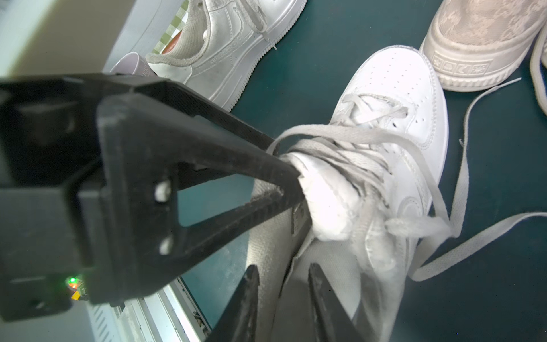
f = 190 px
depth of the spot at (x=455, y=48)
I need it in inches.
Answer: 6.7
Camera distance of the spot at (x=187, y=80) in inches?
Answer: 10.0
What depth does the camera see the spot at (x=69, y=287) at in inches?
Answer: 2.5
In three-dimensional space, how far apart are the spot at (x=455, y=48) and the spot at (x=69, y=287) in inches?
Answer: 11.3
